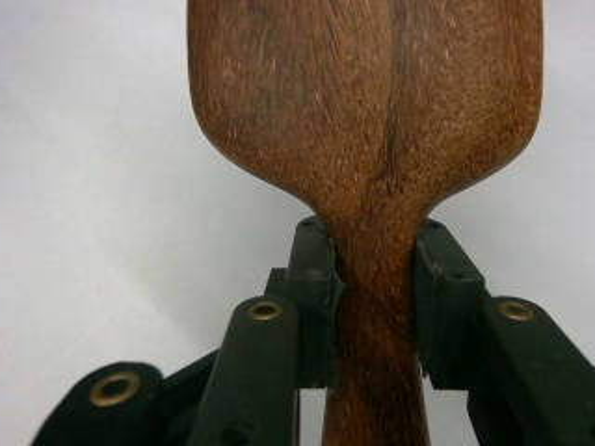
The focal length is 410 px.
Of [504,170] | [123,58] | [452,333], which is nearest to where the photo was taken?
[452,333]

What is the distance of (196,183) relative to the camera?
0.199 metres

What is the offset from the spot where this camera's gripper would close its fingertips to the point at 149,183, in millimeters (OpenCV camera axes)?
(-89, -26, 90)

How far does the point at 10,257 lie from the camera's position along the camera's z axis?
0.632 feet

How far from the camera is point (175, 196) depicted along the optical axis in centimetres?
19.7

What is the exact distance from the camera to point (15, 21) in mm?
250

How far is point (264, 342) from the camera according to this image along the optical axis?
2.40 inches

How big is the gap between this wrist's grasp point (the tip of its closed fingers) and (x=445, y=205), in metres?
0.089

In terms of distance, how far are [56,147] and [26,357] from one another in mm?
101

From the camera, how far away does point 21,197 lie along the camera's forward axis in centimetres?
20.4

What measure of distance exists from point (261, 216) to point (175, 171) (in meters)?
0.049

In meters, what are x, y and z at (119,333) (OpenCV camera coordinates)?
(-0.073, 0.046, 0.175)

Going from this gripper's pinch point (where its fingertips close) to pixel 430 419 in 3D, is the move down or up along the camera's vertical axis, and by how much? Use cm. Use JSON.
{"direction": "down", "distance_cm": 6.9}

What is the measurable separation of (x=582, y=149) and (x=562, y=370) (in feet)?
0.592

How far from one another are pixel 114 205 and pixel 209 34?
0.466ft

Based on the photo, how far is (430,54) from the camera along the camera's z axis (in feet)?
0.244

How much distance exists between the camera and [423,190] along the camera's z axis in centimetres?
8.0

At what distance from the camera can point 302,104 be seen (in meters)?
0.079

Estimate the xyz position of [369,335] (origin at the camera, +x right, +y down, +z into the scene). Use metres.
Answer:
(0.015, 0.023, 0.081)

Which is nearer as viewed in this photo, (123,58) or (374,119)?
(374,119)

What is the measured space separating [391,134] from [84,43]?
0.228 m

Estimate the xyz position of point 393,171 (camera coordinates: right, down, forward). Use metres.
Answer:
(0.019, -0.010, 0.079)

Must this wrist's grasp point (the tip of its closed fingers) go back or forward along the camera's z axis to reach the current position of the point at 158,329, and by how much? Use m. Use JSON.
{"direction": "forward", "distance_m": 0.063}

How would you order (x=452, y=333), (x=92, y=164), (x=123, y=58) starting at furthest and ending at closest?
(x=123, y=58)
(x=92, y=164)
(x=452, y=333)

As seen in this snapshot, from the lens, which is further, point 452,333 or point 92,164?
point 92,164

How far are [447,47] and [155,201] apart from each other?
15.7 centimetres

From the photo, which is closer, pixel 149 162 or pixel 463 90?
pixel 463 90
